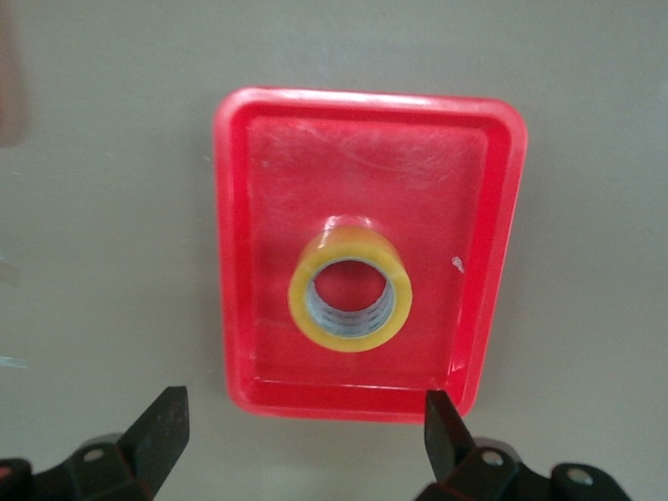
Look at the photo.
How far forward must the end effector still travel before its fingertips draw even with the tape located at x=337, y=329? 223 millimetres or so.
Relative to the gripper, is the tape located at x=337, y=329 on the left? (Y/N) N
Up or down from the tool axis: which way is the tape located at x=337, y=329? Move the gripper down.
